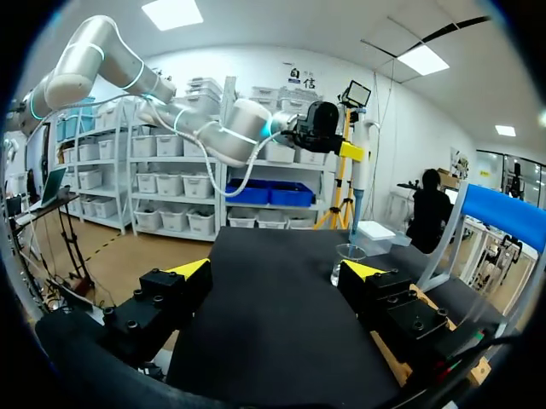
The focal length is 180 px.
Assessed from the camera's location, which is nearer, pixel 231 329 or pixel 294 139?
pixel 231 329

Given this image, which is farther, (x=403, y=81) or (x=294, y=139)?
(x=403, y=81)

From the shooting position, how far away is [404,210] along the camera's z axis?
2.375m

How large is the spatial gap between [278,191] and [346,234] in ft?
3.716

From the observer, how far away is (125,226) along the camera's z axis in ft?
6.226

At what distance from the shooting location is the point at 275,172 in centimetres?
227.5

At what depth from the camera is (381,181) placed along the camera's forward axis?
7.927 ft

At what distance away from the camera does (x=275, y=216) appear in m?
2.066

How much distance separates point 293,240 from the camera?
0.555 meters

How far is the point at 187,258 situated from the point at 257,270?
1.507 meters

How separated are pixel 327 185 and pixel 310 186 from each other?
23.3cm

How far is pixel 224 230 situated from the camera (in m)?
0.584

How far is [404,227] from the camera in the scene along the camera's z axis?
2.274 metres

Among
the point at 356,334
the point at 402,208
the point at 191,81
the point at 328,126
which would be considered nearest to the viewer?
the point at 356,334

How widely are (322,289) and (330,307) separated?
55 mm

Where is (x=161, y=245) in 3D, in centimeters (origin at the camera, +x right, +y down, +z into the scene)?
(-129.0, 52.3, 167.6)

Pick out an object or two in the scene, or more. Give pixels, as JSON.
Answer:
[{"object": "beaker", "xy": [335, 274]}]

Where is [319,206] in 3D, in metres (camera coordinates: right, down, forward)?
(0.455, 0.078, 1.882)
